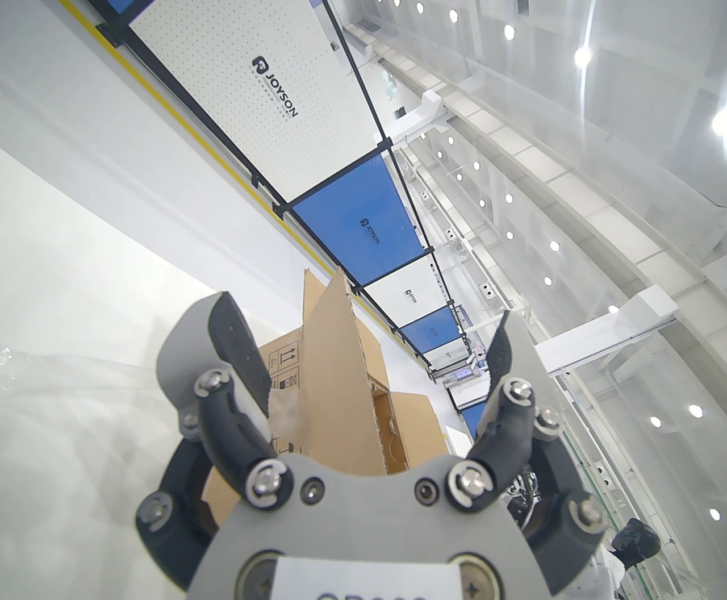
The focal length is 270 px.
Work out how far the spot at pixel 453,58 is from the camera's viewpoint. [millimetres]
7761 millimetres

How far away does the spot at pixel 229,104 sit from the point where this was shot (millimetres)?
1759 millimetres

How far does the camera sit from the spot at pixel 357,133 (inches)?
81.9 inches

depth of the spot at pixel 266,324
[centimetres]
57.0 centimetres

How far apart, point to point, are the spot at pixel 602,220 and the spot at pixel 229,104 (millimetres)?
7614 millimetres

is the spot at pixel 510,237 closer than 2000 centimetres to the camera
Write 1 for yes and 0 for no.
1

